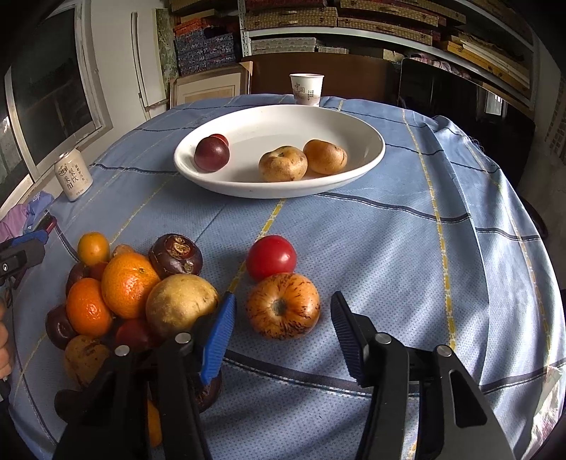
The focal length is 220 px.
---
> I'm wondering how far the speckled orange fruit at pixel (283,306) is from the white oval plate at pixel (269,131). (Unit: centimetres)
approximately 28.9 centimetres
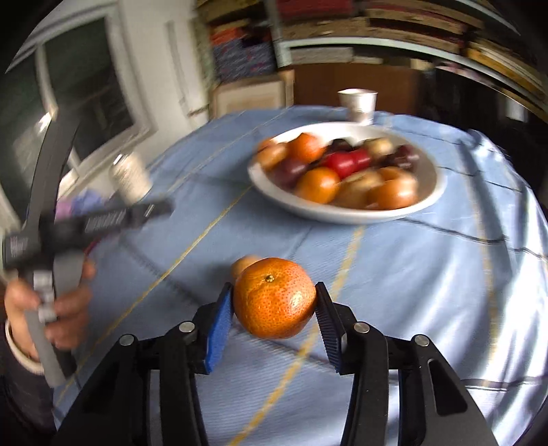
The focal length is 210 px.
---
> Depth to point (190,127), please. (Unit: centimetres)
approximately 136.2 centimetres
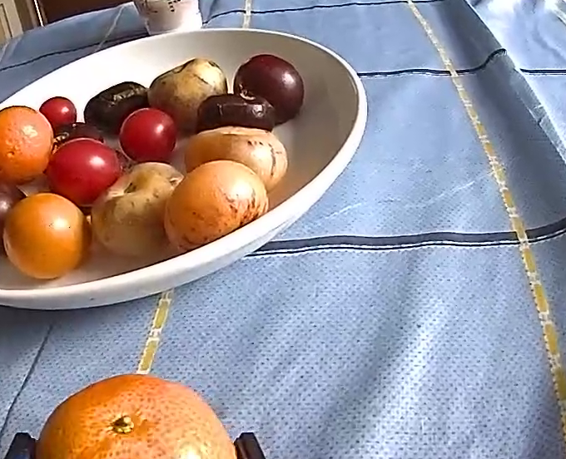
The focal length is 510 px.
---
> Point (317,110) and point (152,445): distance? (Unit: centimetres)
approximately 22.0 centimetres
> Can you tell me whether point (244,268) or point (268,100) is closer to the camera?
point (244,268)
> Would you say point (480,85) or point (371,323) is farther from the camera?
point (480,85)
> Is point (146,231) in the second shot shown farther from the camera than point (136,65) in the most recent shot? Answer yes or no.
no
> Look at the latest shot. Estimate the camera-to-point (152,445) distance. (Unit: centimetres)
approximately 9.4 centimetres
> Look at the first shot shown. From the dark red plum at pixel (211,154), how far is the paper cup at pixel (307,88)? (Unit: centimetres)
approximately 30.2 centimetres
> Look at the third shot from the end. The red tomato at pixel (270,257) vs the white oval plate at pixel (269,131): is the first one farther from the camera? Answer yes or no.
no
